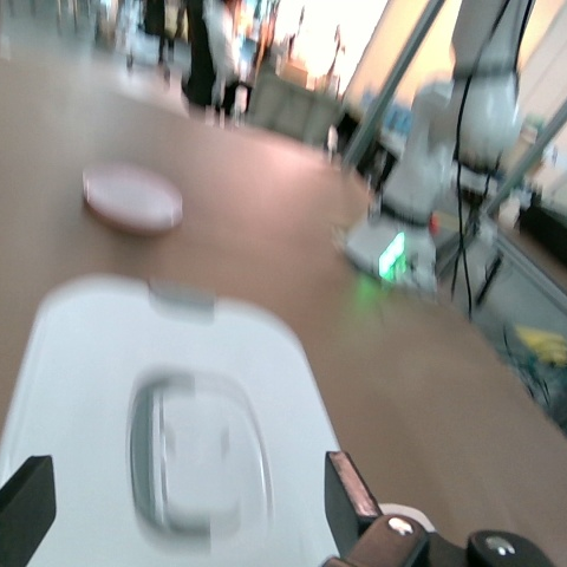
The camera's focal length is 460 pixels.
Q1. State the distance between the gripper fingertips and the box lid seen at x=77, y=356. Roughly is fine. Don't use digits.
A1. one hundred ninety-five millimetres

